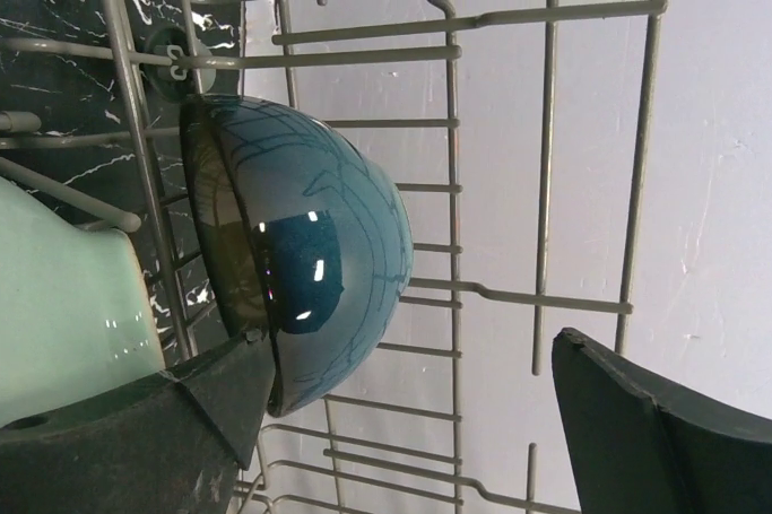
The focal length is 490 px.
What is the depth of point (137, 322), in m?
0.10
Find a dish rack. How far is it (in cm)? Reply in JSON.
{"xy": [253, 488], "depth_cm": 33.8}
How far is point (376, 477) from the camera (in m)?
0.35
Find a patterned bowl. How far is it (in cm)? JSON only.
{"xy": [296, 202], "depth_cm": 13.3}
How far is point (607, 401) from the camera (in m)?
0.10
